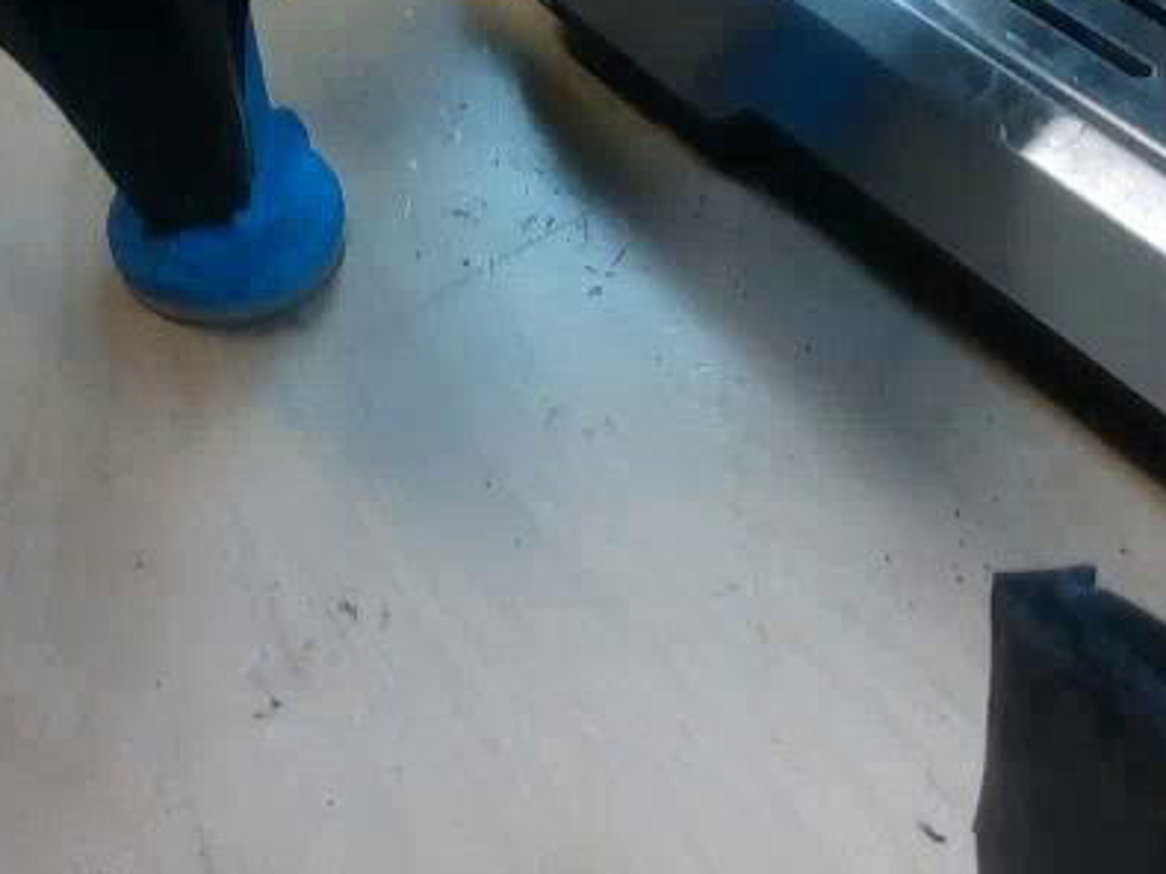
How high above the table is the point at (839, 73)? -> 4.3 centimeters
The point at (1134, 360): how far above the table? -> 2.8 centimeters
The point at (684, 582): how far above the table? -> 0.0 centimeters
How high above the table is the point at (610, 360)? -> 0.0 centimeters
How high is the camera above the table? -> 26.2 centimeters
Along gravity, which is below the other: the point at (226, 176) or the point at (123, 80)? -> the point at (226, 176)
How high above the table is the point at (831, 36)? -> 4.9 centimeters
